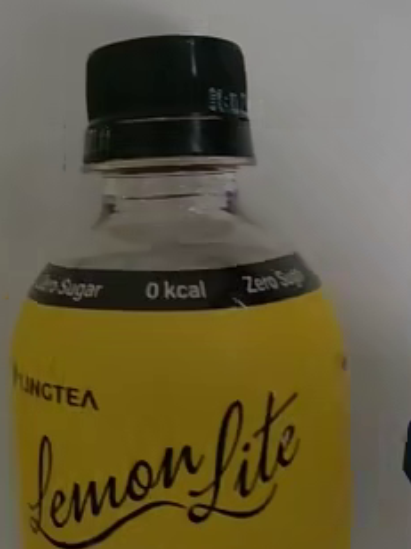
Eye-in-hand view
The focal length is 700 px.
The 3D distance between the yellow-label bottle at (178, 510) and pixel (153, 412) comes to 0.016 m.
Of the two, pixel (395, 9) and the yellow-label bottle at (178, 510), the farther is pixel (395, 9).
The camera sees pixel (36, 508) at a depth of 0.119 m.
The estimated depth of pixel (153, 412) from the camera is 0.107 m.
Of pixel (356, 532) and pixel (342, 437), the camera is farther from pixel (356, 532).
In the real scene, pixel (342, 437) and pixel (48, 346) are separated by 0.055 m, point to point.
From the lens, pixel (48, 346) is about 0.113 m away.
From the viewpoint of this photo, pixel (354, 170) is 0.164 m away.
